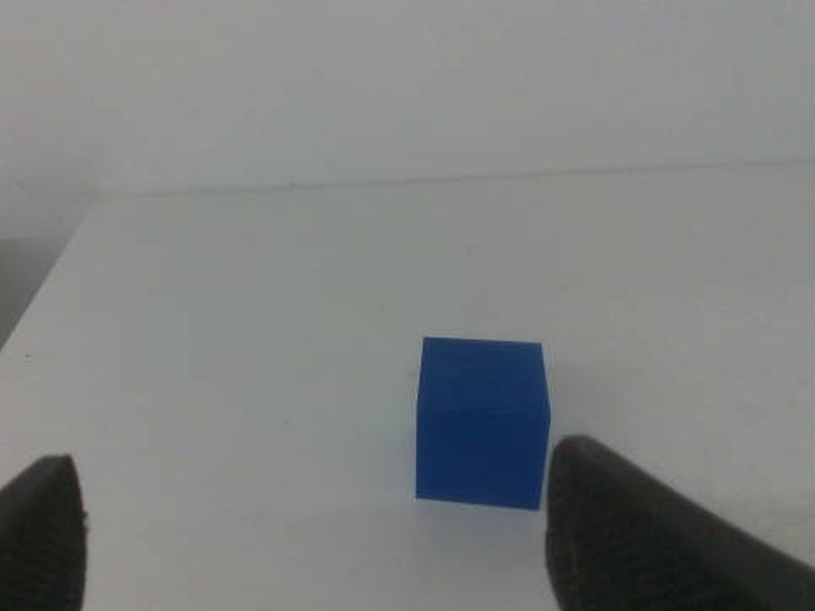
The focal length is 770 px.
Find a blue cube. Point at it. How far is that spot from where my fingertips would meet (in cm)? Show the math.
Where the fingertips would meet: at (322, 505), depth ≈ 11.9 cm
Blue cube: at (481, 421), depth ≈ 30.3 cm
Ahead = object depth - fingertip depth = 30.3 - 11.9 = 18.4 cm
Right of the fingertips ≈ 6.8 cm
Down from the fingertips ≈ 1.5 cm
Distance = √(ahead² + right² + down²) = √(18.4² + 6.8² + 1.5²) = 19.7 cm
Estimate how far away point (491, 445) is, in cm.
30.8
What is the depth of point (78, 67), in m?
0.594
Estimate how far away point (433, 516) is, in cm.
32.5
